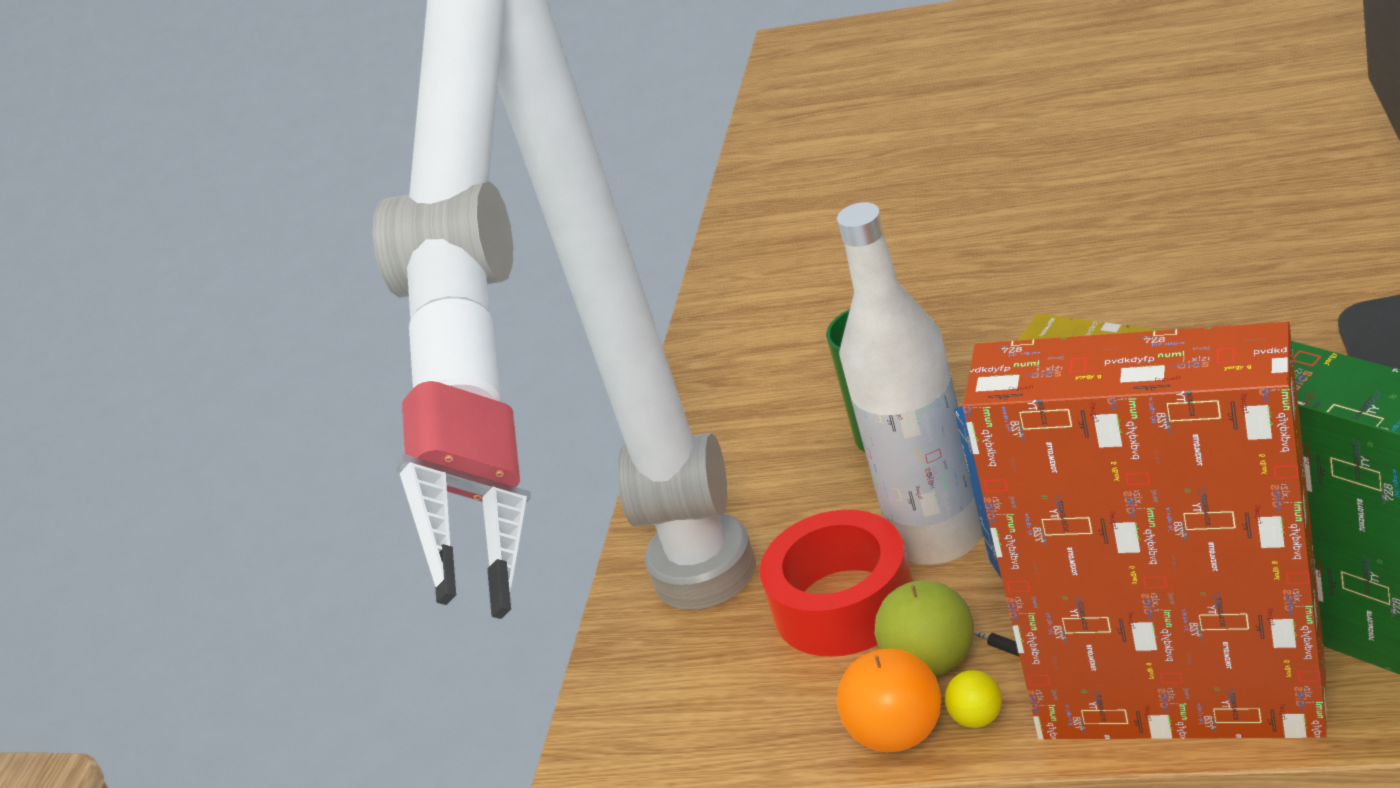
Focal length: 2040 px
<question>How far away from the viewer does the ball located at [973, 699] sit in meters? A rough figure will do. Digits only.</question>
<answer>1.4</answer>
<question>Which is the closer of the two, the bottle located at [904, 402] or the box located at [1153, 531]?</question>
<answer>box</answer>
<question>distance camera the spot at [575, 172]
Give it in meters. A rough figure will do. Digits only.</question>
<answer>1.4</answer>
